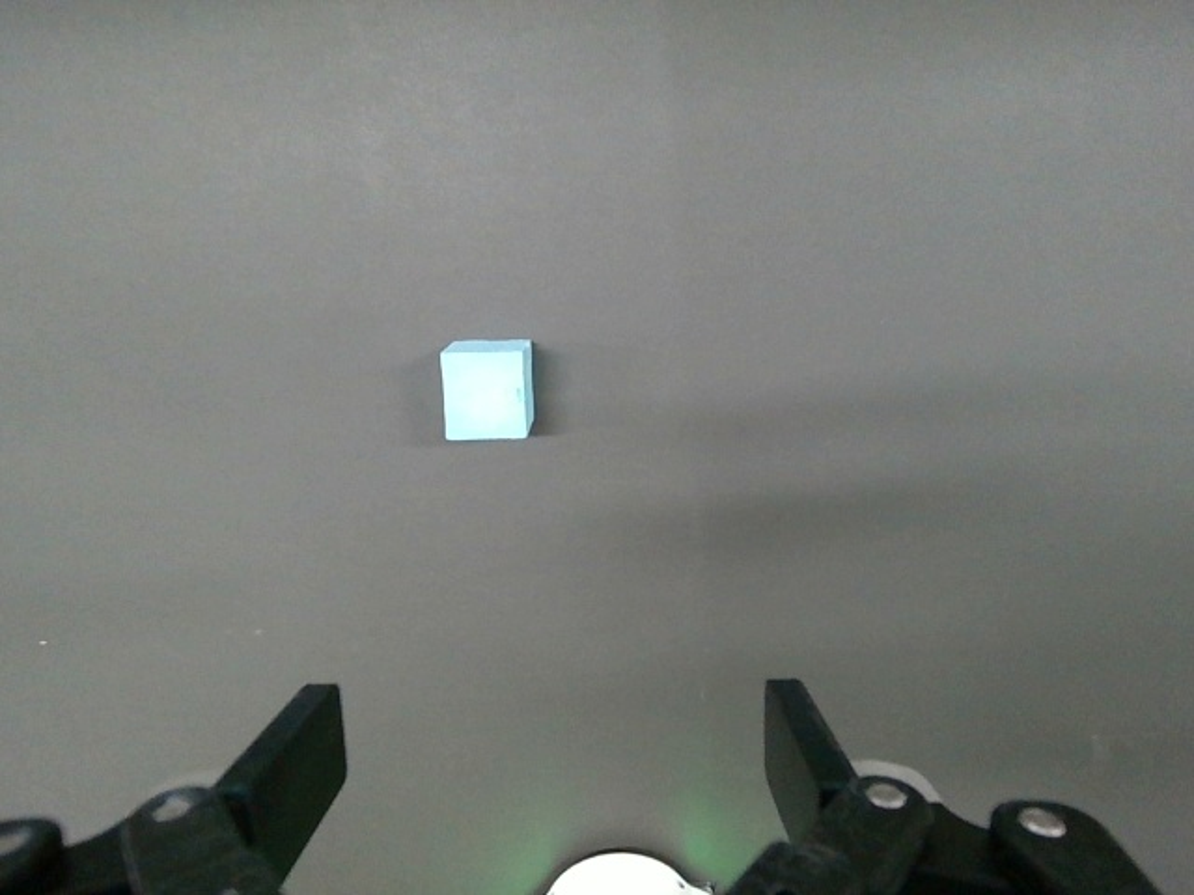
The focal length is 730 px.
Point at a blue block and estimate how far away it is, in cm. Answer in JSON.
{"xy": [487, 373], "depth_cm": 47.2}
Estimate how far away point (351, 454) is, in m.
0.572
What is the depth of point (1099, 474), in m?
0.577
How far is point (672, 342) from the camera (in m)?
0.548
